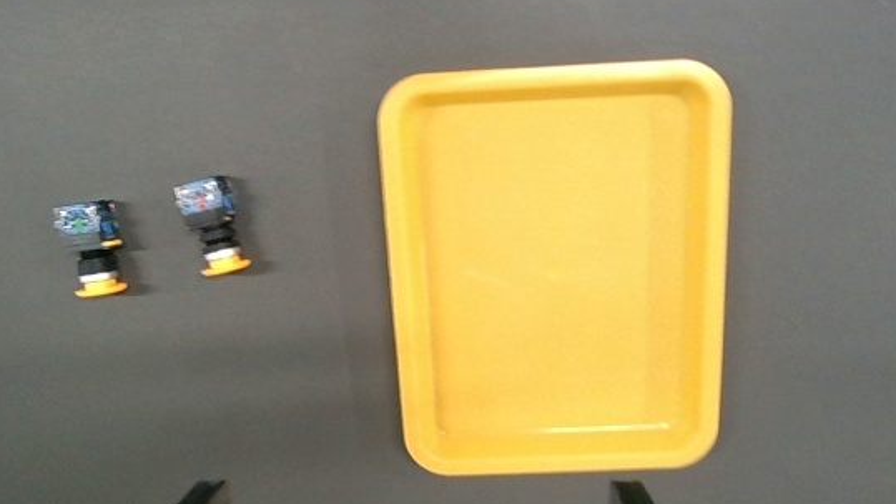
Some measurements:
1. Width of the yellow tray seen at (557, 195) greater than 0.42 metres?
No.
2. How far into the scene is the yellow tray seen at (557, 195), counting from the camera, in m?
The yellow tray seen at (557, 195) is at a depth of 0.527 metres.
